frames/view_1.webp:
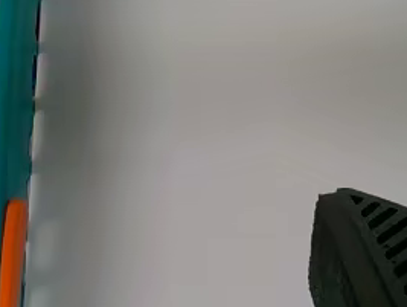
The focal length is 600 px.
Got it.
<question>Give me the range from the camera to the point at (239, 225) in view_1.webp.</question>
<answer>29.9 cm</answer>
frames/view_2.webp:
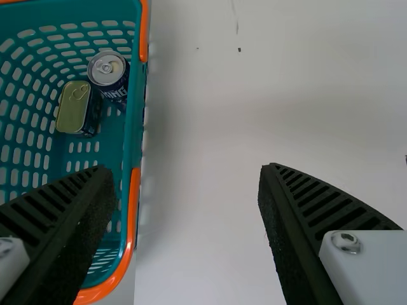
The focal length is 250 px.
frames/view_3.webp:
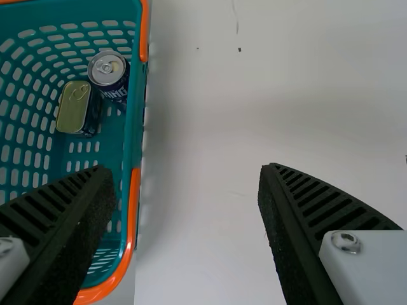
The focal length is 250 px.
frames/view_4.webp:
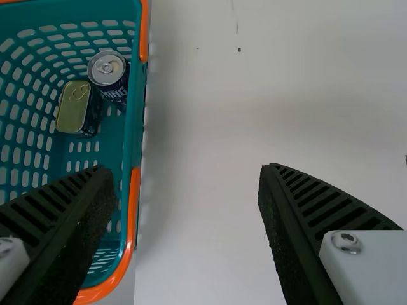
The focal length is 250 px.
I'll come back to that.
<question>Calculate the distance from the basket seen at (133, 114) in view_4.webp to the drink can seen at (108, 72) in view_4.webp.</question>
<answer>11.6 cm</answer>
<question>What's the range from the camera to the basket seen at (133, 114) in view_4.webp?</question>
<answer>25.9 cm</answer>
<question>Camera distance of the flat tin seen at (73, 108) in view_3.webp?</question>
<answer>44.5 cm</answer>
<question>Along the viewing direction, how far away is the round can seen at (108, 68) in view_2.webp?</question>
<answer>33.5 cm</answer>
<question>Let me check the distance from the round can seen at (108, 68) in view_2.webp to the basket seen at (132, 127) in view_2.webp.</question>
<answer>13.0 cm</answer>
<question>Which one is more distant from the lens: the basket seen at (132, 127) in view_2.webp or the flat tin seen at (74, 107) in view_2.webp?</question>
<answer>the flat tin</answer>
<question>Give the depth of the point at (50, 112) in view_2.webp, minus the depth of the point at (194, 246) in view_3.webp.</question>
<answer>17.4 cm</answer>
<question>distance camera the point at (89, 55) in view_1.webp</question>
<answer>32.6 cm</answer>
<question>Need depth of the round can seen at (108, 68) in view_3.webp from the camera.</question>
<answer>33.6 cm</answer>
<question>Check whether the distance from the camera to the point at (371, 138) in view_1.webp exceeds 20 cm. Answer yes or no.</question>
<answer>yes</answer>
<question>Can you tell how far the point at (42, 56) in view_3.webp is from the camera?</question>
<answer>42.4 cm</answer>
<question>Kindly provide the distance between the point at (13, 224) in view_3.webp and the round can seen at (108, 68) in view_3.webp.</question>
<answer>30.3 cm</answer>
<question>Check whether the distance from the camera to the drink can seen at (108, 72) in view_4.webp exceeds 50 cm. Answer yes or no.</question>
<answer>no</answer>
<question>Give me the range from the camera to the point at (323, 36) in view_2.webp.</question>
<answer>33.1 cm</answer>
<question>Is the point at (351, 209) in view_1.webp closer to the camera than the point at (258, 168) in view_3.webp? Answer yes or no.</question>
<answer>yes</answer>
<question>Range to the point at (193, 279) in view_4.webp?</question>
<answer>27.5 cm</answer>
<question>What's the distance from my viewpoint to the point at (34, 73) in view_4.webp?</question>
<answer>42.6 cm</answer>
